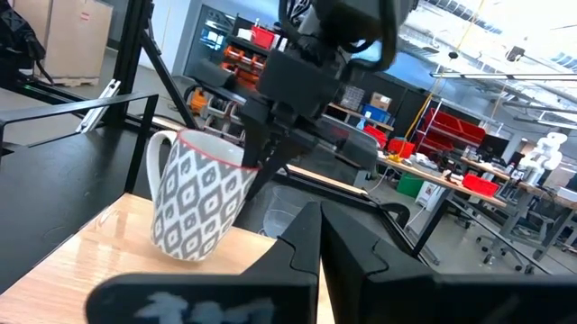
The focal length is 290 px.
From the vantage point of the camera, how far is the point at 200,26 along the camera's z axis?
426.6cm

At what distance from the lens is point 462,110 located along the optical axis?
439.9 cm

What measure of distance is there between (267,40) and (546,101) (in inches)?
173.72

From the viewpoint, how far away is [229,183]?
249 millimetres

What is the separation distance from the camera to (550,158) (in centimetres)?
300.4

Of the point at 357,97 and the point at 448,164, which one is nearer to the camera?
the point at 448,164

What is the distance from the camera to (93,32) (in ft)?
10.969

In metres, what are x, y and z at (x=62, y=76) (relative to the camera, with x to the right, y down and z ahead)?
(-2.533, -0.965, 3.227)

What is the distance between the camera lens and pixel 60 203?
36.8 centimetres

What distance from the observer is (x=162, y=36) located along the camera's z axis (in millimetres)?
4194

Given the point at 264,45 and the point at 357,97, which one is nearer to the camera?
the point at 264,45

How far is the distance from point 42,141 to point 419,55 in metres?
4.870

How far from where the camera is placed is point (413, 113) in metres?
4.205

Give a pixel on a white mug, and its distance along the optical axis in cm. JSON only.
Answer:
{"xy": [195, 207], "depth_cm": 24.8}

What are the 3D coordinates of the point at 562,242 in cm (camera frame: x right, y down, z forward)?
(295.9, 86.3, 314.0)

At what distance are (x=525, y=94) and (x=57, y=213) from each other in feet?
18.245

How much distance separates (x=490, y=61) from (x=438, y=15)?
1.016 m

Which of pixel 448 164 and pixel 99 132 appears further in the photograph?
pixel 448 164
